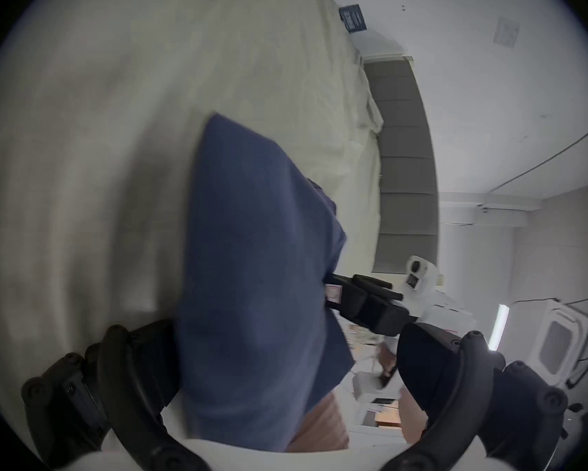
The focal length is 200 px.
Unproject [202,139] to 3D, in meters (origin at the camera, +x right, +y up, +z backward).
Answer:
(-0.046, 0.048, -0.085)

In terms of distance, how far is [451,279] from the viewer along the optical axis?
4.260 m

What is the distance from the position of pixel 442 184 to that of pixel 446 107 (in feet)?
8.890

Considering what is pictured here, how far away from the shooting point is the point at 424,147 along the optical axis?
658 mm

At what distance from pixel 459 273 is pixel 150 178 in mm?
6331

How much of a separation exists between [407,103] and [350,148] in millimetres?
661

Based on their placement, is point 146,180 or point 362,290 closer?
point 146,180

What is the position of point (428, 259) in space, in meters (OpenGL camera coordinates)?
(0.531, -0.098, -0.657)

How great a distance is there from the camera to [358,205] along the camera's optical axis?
49.6 centimetres

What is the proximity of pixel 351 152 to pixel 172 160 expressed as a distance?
0.386 metres

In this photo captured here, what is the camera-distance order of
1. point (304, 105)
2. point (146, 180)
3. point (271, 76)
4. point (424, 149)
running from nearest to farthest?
point (146, 180) → point (271, 76) → point (304, 105) → point (424, 149)

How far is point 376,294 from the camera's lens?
194mm

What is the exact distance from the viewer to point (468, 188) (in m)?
3.060

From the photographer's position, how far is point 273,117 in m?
0.138

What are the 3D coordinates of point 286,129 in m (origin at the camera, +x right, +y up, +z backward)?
(-0.007, 0.094, -0.158)

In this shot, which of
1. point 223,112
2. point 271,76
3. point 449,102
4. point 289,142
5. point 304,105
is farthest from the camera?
point 449,102

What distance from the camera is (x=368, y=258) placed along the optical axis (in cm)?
67.2

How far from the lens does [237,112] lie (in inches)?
4.06

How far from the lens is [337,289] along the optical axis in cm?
20.4

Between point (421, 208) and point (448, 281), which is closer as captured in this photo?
point (421, 208)

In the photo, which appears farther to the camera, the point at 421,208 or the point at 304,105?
the point at 421,208

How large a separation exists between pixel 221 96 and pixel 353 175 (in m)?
0.397

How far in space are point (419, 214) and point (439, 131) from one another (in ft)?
5.136
